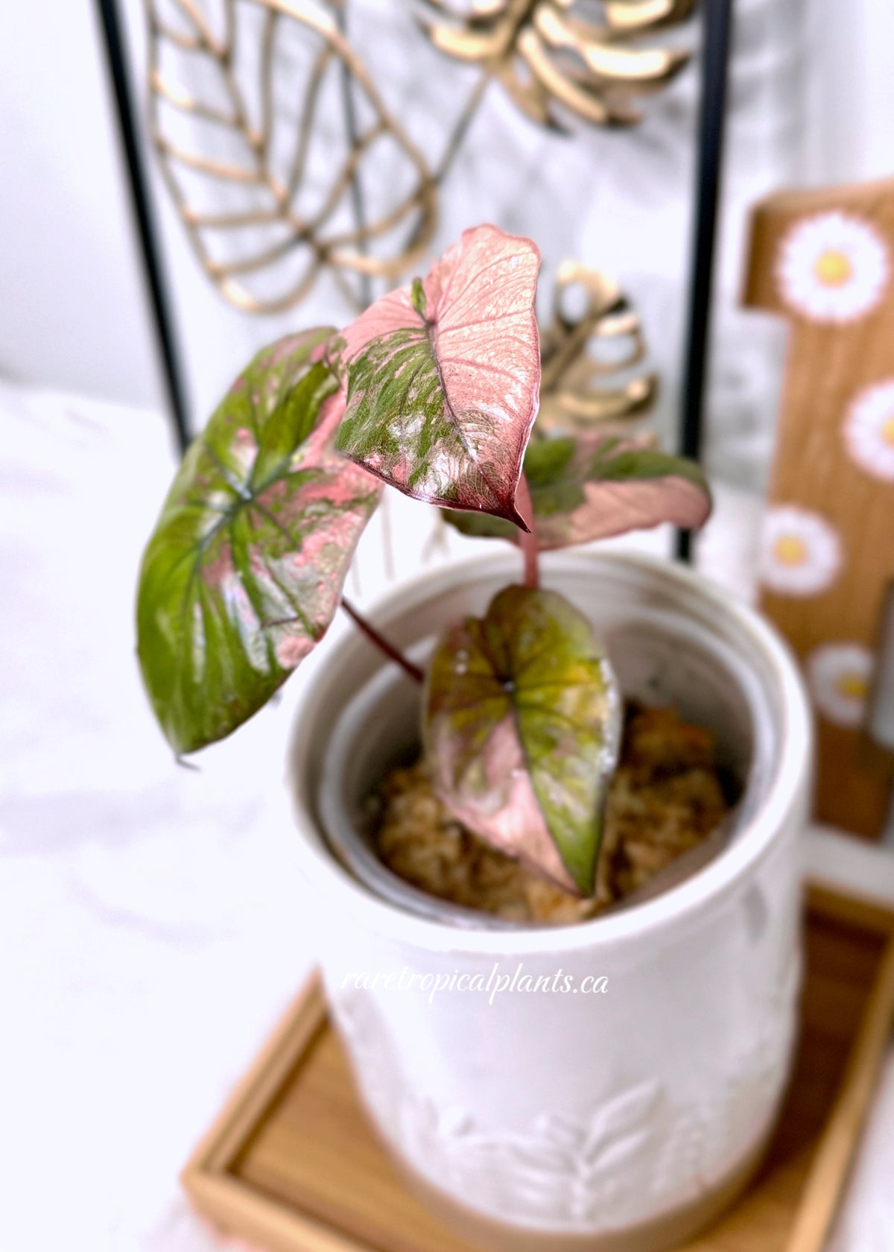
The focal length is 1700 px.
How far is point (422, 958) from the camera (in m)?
0.381
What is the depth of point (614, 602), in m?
0.462
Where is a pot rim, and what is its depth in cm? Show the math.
Position in the image: (596, 925)
Opposite edges: (299, 839), (810, 726)
Size in pixels = sqrt((810 - 299)**2 + (839 - 726)**2) = 523 px
True size ~ 12.1 cm
Depth = focal length * true size / size in pixels = 1700 * 12.1 / 523 = 39.3 cm
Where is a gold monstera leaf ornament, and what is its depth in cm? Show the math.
Position in the image: (591, 355)
Opposite edges: (585, 265), (594, 425)
Size in pixels = sqrt((594 - 585)**2 + (425 - 265)**2) = 160 px
True size ~ 5.3 cm
Depth = focal length * true size / size in pixels = 1700 * 5.3 / 160 = 56.3 cm
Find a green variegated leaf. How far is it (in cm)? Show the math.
Position in the image: (249, 546)
Opposite edges: (182, 749), (321, 332)
Size in pixels = sqrt((321 - 182)**2 + (749 - 332)**2) = 440 px
True size ~ 9.3 cm
Depth = focal length * true size / size in pixels = 1700 * 9.3 / 440 = 35.9 cm
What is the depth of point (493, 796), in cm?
37.2
